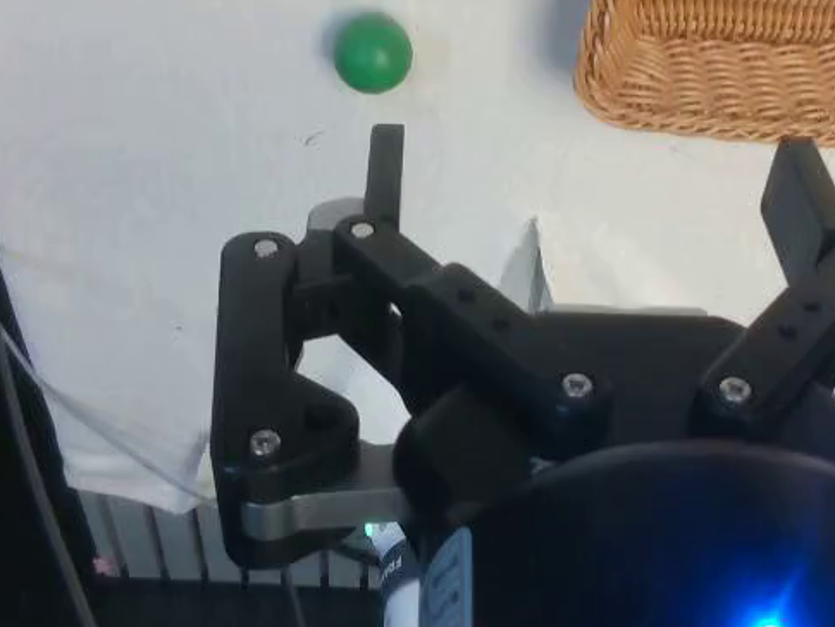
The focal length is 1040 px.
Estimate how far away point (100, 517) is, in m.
0.98
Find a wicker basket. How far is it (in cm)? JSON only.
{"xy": [785, 4], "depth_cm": 56.7}
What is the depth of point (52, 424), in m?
0.90
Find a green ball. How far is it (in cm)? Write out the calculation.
Position in the image: (372, 54)
Endpoints: (353, 15), (390, 89)
Size in pixels = sqrt((390 - 353)^2 + (89 - 15)^2) = 83 px
Physical size: about 4.6 cm
Distance from the camera = focal length * physical size / size in pixels = 1040 * 4.6 / 83 = 57.6 cm
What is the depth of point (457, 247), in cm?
71.9
